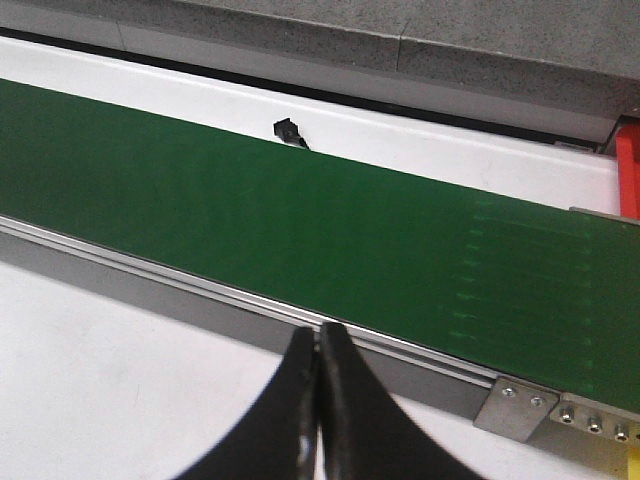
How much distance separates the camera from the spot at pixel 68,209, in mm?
The depth is 371 millimetres.
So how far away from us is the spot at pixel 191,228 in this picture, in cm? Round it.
36 centimetres, roughly.
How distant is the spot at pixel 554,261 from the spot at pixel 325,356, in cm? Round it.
About 29 centimetres, straight-line.
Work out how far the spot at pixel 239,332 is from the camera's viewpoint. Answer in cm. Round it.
Estimated at 37 centimetres.
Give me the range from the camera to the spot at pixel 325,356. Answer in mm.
It's roughly 96 millimetres from the lens.
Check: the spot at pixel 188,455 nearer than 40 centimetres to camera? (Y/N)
Y
